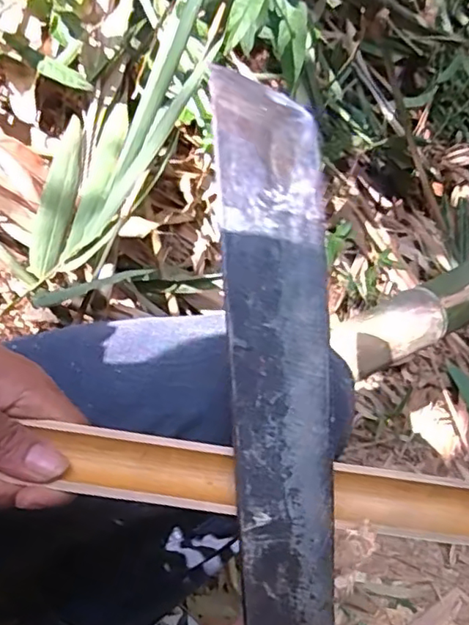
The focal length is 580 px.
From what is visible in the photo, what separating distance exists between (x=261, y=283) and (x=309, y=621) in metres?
0.143

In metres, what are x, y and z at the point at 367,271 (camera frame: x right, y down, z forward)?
(0.302, -0.082, 1.320)

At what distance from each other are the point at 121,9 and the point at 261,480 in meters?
0.941

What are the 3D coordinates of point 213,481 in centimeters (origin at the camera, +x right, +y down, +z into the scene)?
(-0.9, 7.7, 25.1)

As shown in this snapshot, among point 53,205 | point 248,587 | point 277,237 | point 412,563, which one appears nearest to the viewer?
point 248,587

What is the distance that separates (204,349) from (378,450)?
841 mm

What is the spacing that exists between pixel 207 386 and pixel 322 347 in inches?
5.04

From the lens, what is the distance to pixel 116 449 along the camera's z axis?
0.851ft

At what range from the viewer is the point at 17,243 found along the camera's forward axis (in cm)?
79.9

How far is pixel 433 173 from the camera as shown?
67.29 inches

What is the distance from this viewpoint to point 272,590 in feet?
0.725

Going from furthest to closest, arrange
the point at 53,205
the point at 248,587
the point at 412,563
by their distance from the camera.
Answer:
1. the point at 412,563
2. the point at 53,205
3. the point at 248,587

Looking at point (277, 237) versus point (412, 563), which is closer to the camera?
point (277, 237)

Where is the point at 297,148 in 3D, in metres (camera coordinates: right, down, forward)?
(0.027, -0.067, 0.259)

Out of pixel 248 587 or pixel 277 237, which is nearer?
pixel 248 587

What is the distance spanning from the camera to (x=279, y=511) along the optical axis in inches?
8.97

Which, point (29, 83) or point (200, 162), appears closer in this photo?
point (29, 83)

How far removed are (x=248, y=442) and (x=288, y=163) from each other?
0.119m

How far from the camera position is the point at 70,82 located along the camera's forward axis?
810 mm

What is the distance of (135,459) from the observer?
0.257 metres

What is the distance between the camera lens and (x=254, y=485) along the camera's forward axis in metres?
0.227

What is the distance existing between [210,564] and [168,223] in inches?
24.00

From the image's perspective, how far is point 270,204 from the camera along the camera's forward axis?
0.250 meters
